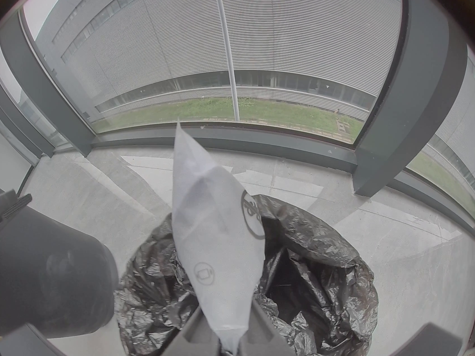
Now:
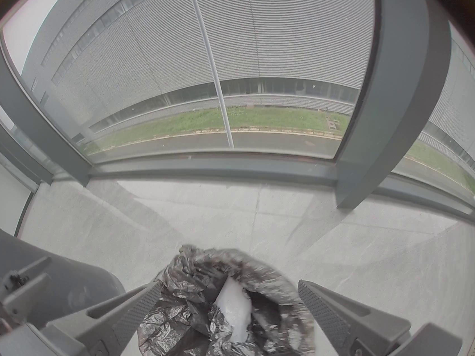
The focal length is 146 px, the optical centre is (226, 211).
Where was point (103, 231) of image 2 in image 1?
[99, 200]
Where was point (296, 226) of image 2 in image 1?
[313, 206]
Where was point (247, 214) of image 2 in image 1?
[261, 189]
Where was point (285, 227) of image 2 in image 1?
[301, 206]
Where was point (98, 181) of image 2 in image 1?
[100, 151]
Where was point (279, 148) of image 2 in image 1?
[299, 125]
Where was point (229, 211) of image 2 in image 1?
[241, 184]
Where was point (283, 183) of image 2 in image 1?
[300, 162]
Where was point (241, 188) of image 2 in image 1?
[256, 162]
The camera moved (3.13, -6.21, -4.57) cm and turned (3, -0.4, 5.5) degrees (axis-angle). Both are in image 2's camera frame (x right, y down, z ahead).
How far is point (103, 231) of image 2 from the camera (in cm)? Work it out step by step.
Same point in image 1: (99, 200)
Lens distortion: too large to triangulate
Depth ≈ 56.3 cm
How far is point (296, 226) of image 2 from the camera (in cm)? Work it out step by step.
Same point in image 1: (313, 206)
Lens distortion: too large to triangulate
Depth ≈ 41.2 cm
